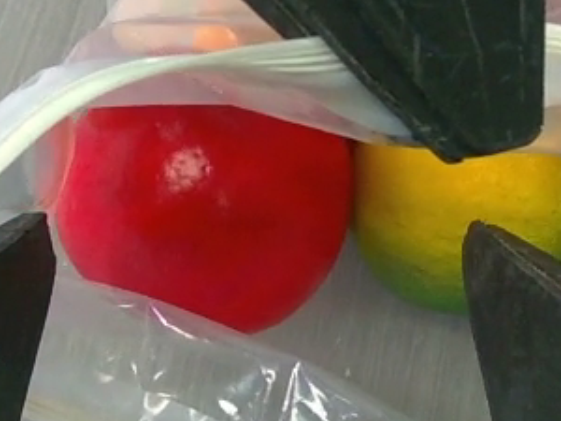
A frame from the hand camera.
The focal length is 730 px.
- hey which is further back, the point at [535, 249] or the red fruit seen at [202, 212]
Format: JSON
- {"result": "red fruit seen at [202, 212]"}
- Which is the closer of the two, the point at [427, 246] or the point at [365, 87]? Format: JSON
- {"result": "point at [365, 87]"}
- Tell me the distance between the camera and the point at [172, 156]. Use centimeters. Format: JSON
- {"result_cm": 17.3}
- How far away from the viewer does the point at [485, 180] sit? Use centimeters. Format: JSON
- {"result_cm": 18.2}
